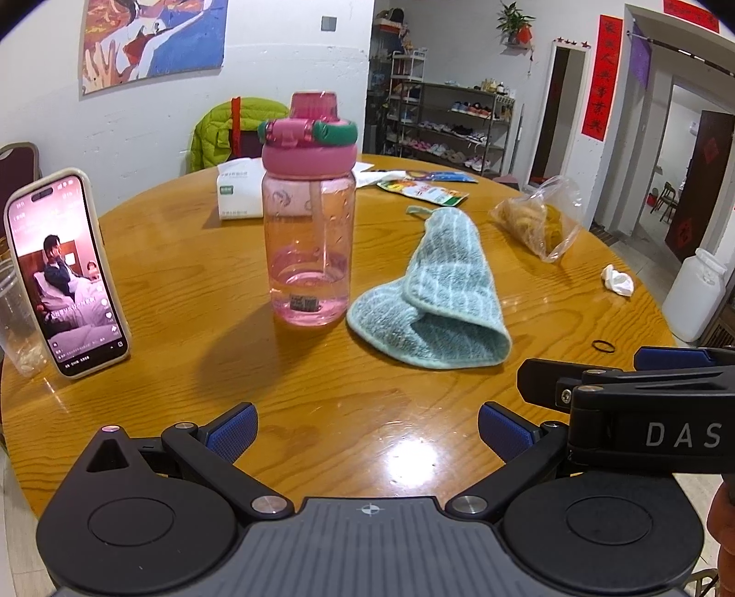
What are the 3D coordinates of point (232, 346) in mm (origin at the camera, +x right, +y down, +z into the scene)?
(-116, 19, 266)

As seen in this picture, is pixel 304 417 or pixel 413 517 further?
pixel 304 417

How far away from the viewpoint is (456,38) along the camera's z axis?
8.006 ft

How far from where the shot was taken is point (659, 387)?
6.8 cm

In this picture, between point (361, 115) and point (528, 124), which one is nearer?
point (361, 115)

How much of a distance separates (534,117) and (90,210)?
3.124 meters

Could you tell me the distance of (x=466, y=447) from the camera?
0.212 m

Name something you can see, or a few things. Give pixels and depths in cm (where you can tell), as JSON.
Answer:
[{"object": "pink transparent water bottle", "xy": [309, 221]}, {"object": "propped phone", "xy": [69, 276]}, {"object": "clear cup", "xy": [16, 317]}, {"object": "round wooden table", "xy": [322, 413], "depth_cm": 22.6}]

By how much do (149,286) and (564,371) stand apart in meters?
0.391

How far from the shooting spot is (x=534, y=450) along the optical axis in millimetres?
83

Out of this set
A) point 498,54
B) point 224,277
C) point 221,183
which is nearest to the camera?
point 224,277

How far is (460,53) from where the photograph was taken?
8.214 feet

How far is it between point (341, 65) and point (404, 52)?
88.64 inches

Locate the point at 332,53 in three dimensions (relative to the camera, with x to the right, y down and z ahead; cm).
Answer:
(-21.6, -144.3, 140.4)

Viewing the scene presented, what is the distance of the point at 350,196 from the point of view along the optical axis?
0.247 meters

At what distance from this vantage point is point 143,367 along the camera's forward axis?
0.774 ft

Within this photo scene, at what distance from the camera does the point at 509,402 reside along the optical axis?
0.246 m

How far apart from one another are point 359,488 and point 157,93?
1.731 m
